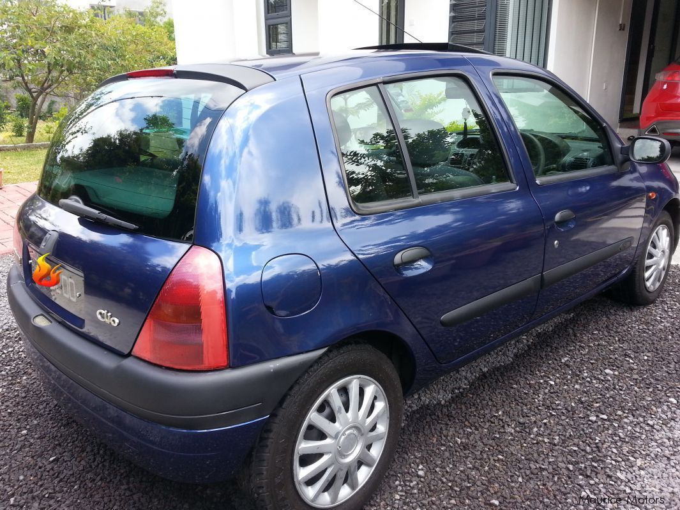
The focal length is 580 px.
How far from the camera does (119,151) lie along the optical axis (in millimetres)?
2045

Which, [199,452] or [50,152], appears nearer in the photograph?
[199,452]

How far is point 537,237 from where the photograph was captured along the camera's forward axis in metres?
2.55

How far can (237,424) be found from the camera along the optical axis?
170 cm

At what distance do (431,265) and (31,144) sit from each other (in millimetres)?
12930

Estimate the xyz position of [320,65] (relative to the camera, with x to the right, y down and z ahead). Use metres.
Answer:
(-0.07, -0.69, 2.11)

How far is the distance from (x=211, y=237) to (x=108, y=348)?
0.51 meters

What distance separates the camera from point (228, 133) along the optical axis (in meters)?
1.75

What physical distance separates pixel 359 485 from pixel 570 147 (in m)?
2.02

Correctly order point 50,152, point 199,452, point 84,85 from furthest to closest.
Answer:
point 84,85 > point 50,152 > point 199,452

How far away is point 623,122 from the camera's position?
35.9 ft

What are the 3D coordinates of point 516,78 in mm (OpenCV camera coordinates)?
(855, -852, 2783)

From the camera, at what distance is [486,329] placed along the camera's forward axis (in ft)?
8.19

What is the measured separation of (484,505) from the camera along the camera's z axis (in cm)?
213

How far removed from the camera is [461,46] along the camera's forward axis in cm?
277

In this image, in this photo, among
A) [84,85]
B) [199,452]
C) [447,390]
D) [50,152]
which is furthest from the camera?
[84,85]

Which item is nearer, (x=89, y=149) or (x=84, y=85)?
(x=89, y=149)

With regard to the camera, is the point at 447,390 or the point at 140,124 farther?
the point at 447,390

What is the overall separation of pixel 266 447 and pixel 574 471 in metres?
1.30

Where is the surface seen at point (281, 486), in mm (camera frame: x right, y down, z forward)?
(-185, 734, 1828)

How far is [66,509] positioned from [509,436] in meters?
1.80

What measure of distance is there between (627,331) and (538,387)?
973mm

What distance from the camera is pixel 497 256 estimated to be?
238 cm
